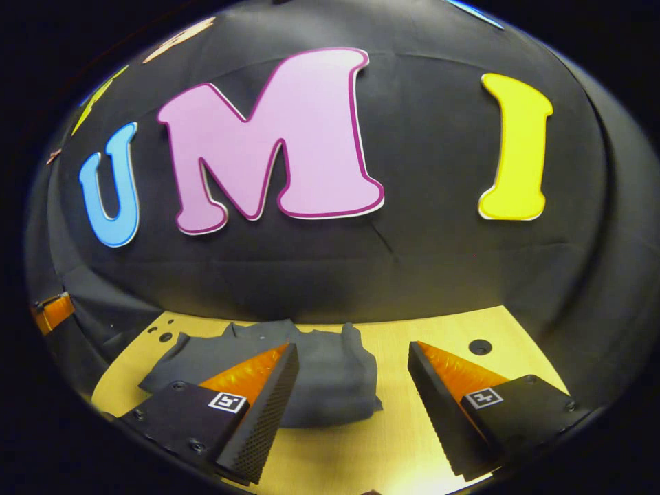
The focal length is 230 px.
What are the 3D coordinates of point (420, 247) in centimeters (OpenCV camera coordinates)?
(14.6, -0.1, 33.5)

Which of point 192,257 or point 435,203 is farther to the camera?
point 192,257

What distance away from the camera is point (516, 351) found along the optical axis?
279mm

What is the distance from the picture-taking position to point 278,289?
426 millimetres

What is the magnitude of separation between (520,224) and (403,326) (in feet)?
1.190

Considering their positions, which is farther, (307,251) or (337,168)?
(307,251)

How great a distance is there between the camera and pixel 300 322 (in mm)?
519

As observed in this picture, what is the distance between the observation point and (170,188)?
0.969ft

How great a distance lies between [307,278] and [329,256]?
2.81 inches

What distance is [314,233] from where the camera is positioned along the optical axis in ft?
1.081

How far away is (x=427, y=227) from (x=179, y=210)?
41.6 centimetres

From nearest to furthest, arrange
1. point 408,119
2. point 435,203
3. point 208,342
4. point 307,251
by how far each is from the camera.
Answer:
point 408,119 < point 435,203 < point 307,251 < point 208,342

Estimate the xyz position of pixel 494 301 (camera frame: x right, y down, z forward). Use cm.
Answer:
(40.5, 15.0, 41.9)

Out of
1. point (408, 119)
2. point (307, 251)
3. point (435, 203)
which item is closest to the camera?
point (408, 119)

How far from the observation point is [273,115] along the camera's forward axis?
23.0 cm

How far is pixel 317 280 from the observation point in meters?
0.398

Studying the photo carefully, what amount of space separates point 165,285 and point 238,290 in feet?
0.872

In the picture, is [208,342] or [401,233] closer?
[401,233]

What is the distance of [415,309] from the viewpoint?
448 millimetres

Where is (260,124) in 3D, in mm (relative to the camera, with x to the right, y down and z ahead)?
(-94, -183, 237)

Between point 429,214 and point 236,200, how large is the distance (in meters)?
0.286

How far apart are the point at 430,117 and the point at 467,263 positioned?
29.2 centimetres

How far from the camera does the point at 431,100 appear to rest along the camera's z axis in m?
0.202
